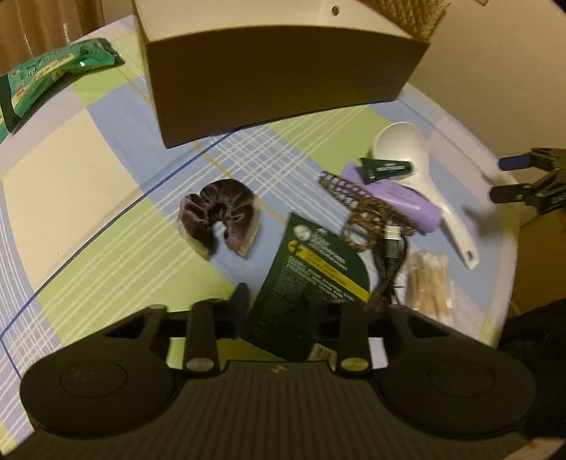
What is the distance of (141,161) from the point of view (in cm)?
22.8

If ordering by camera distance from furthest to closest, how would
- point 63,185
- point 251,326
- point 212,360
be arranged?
point 63,185 → point 251,326 → point 212,360

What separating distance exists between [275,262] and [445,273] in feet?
0.521

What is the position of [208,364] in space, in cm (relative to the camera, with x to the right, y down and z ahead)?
(-1.8, 3.6, 6.0)

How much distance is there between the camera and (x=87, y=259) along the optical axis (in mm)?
180

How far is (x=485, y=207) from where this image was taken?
0.959 ft

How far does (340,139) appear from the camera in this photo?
0.941 feet

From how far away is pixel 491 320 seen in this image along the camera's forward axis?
219 mm

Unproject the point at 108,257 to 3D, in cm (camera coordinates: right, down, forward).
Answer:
(-14.1, 2.6, 18.5)

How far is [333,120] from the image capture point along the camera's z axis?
0.300 metres

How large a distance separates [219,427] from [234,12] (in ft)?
1.607

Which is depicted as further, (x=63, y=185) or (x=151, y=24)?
(x=151, y=24)

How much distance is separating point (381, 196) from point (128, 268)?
232mm

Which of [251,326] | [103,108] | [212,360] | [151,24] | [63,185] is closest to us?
[212,360]

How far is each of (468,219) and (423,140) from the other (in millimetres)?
119

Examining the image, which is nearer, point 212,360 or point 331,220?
point 212,360

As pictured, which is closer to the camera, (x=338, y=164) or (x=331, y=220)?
(x=331, y=220)

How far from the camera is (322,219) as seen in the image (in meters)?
0.236

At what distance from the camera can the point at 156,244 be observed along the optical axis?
0.653ft

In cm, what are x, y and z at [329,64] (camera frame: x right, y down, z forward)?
(5.2, -16.4, 23.0)

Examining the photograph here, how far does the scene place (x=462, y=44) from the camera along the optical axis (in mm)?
531

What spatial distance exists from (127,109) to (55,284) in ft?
0.685

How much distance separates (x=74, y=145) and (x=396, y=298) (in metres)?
0.366
